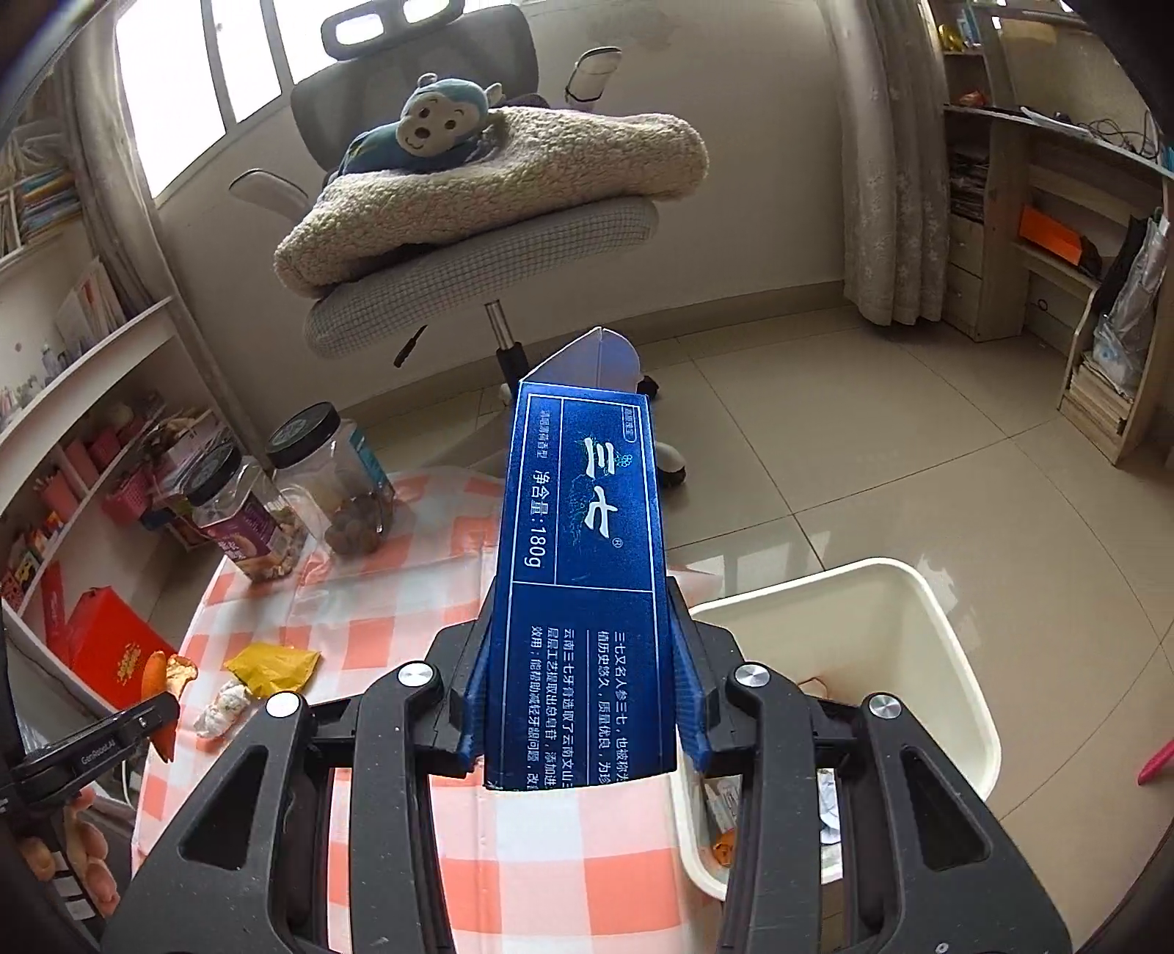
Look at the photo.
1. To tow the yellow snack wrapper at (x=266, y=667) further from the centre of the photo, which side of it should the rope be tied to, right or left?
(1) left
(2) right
1
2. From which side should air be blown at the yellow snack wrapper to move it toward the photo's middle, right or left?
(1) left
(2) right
1
